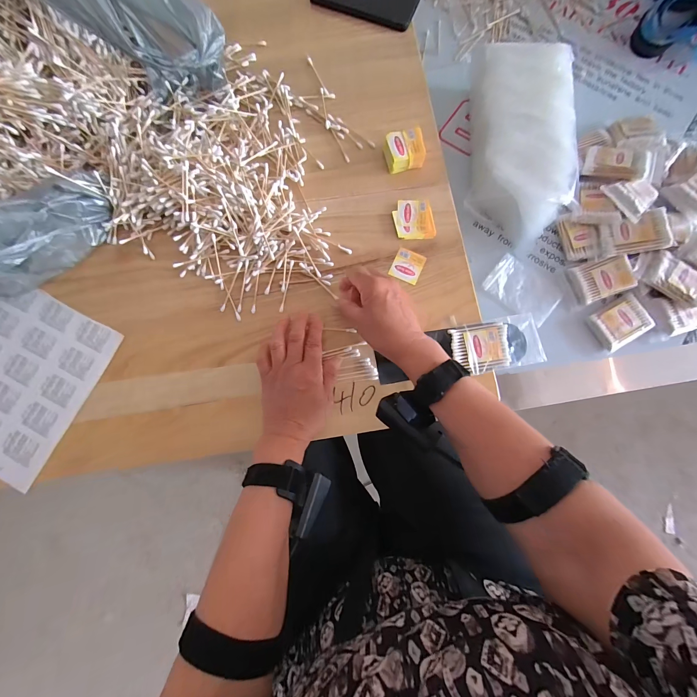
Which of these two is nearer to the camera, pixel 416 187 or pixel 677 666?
pixel 677 666

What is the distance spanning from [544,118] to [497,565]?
554mm

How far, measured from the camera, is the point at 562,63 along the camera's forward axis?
0.43 meters

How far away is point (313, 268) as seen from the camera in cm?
41.3

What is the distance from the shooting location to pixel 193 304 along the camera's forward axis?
0.41 metres

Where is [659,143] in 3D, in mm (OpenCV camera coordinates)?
(450, -297, 446)

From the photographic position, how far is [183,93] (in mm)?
434

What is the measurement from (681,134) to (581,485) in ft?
2.06

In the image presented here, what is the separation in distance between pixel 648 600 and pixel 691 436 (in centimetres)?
111.8

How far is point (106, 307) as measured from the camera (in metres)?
0.41

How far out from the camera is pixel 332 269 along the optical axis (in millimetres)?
417

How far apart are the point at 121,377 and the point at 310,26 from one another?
1.912ft

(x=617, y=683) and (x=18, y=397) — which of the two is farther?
(x=18, y=397)

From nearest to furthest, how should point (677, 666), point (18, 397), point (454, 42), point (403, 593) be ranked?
point (677, 666), point (403, 593), point (18, 397), point (454, 42)

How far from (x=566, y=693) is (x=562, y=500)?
10.0cm

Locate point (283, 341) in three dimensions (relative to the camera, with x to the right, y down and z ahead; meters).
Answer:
(-0.077, -0.009, 0.366)

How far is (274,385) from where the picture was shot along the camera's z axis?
36.2 cm

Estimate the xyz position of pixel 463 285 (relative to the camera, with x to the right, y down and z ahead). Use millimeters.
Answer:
(153, -84, 412)

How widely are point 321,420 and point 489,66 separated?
21.20 inches

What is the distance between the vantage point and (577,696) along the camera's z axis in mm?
146

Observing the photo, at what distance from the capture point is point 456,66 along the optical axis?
522 mm

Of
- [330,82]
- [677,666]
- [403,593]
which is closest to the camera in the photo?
[677,666]

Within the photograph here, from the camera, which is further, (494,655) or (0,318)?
(0,318)
